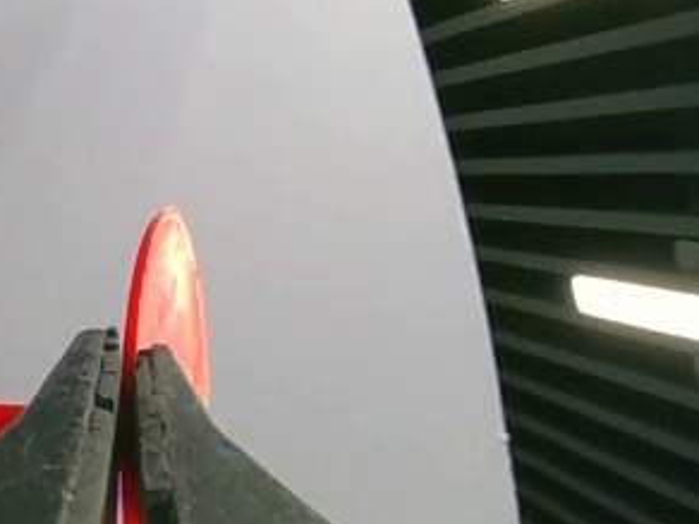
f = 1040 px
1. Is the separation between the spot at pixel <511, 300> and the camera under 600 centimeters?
yep
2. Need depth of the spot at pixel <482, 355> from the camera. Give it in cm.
83.3 centimeters
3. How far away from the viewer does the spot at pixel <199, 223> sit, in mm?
769 millimeters
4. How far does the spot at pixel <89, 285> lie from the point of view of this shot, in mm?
750 millimeters
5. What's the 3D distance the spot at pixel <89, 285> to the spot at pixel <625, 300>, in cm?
232.3 centimeters
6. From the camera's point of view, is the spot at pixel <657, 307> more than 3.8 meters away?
nope
